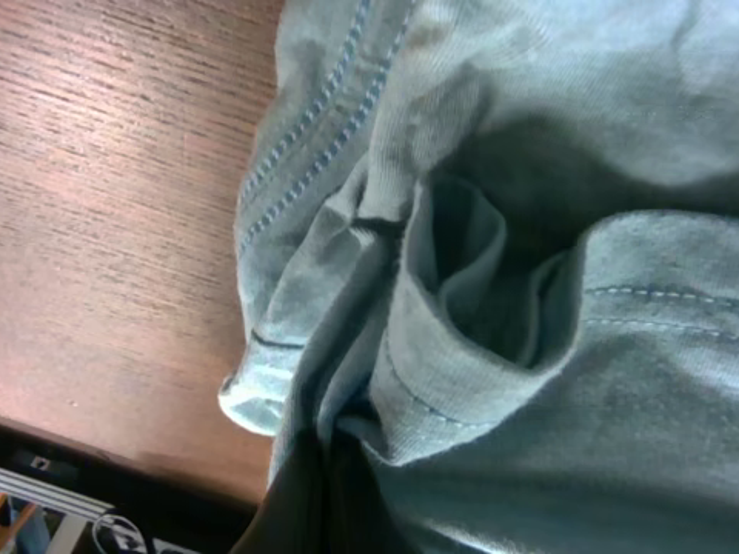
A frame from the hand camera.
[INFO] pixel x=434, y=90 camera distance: 79 mm
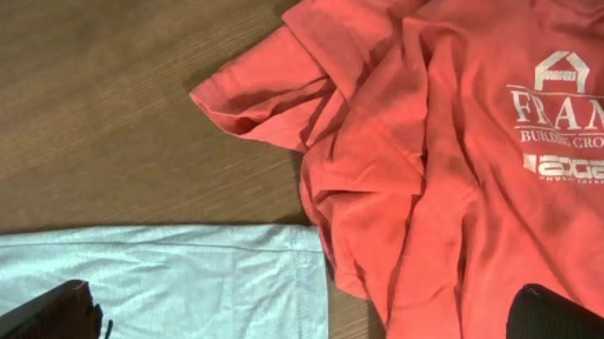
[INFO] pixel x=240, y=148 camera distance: 335 mm
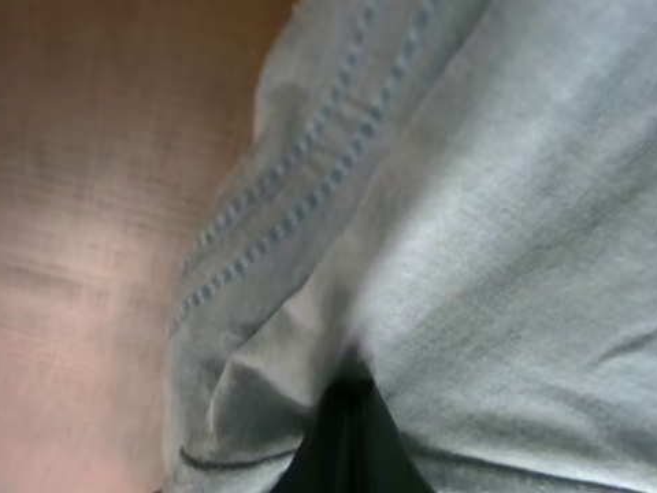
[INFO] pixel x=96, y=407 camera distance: 109 mm
